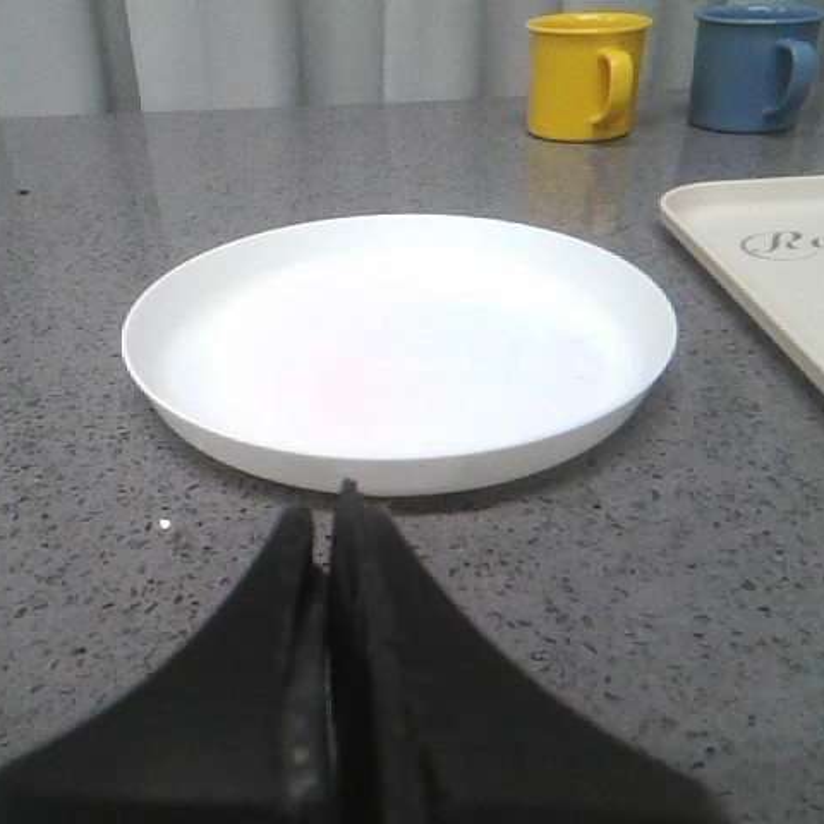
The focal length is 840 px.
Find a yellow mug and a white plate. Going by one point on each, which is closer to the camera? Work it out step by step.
Yellow mug: pixel (589, 72), depth ≈ 51.9 cm
White plate: pixel (400, 344), depth ≈ 30.7 cm
Compare the depths: 30.7 < 51.9
Answer: white plate
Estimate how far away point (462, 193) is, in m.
0.469
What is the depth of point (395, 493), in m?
0.224
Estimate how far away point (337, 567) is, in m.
0.113
